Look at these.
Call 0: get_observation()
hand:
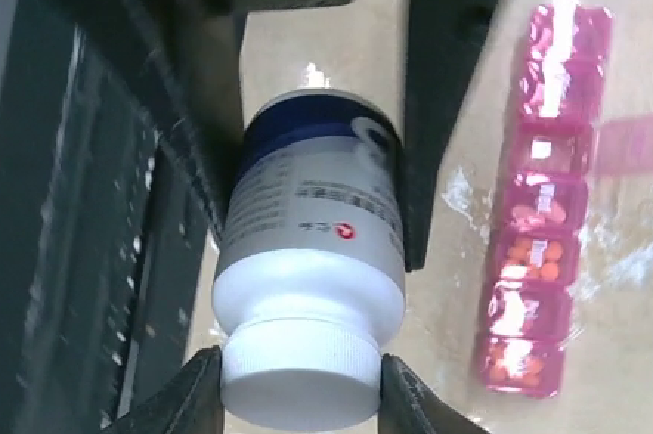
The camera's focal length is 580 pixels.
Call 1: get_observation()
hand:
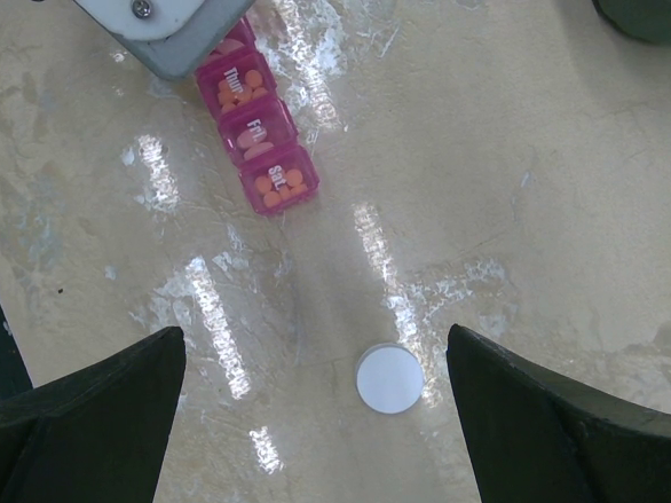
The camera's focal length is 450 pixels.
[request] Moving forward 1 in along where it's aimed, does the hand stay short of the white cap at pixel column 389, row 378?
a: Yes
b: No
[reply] a: Yes
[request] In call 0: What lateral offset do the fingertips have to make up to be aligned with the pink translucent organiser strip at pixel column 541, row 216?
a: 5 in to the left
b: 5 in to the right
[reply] b: 5 in to the right
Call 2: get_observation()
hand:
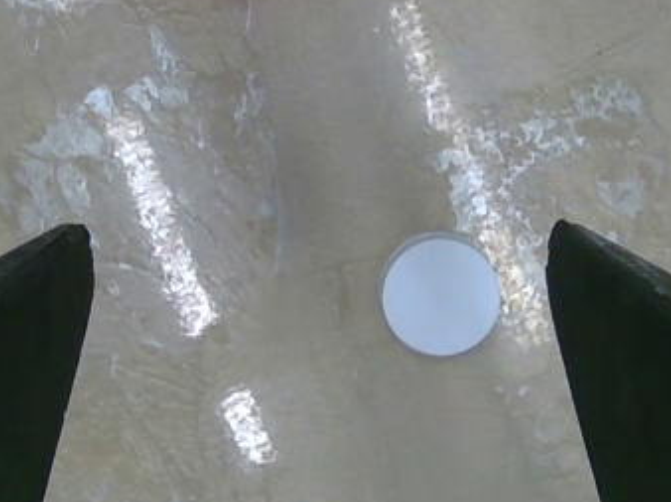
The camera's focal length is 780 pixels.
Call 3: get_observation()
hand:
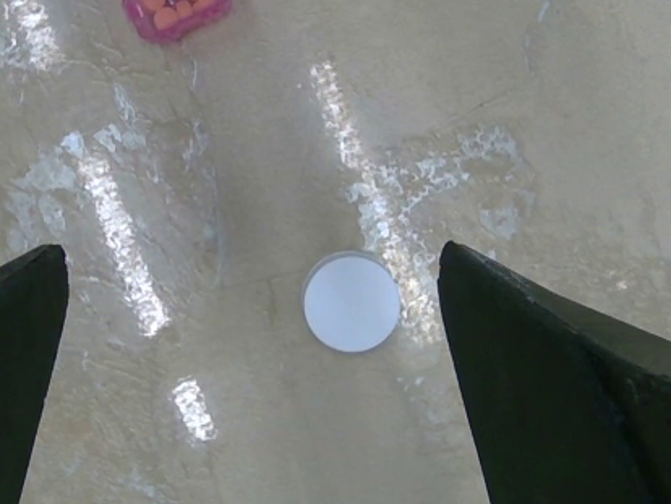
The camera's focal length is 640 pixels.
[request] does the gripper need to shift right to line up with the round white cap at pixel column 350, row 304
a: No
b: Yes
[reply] b: Yes
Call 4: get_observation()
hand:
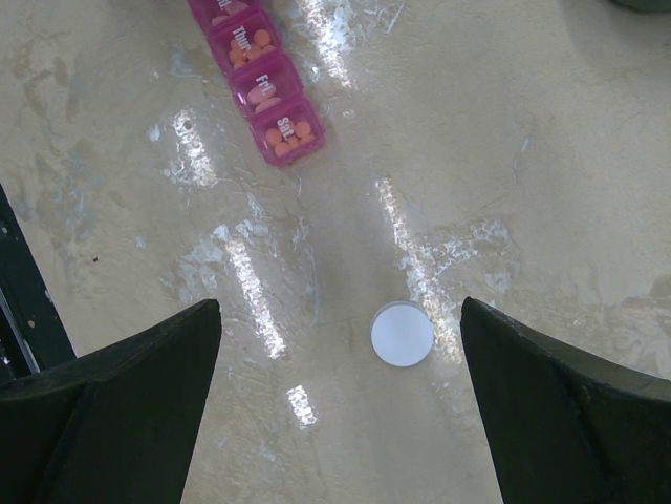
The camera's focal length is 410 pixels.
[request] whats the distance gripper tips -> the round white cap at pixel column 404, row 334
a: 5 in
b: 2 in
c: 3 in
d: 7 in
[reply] a: 5 in
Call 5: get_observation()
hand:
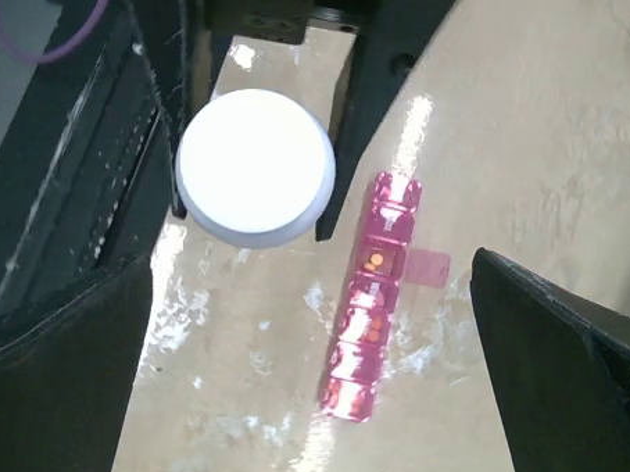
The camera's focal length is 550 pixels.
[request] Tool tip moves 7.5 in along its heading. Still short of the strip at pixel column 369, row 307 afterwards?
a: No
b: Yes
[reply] a: No
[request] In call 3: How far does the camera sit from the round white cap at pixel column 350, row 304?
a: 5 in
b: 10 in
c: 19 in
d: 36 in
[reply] b: 10 in
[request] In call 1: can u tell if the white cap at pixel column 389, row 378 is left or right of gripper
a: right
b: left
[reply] a: right
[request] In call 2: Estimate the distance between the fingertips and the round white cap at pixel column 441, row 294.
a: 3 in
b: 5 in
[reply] b: 5 in
